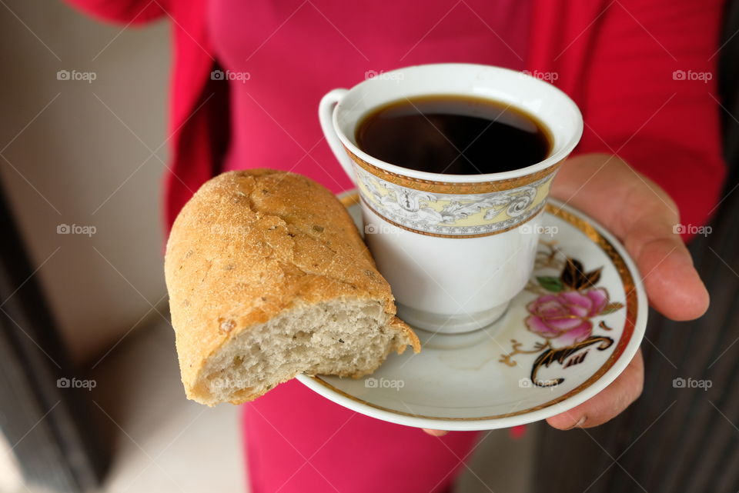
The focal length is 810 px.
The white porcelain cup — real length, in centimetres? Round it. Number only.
9
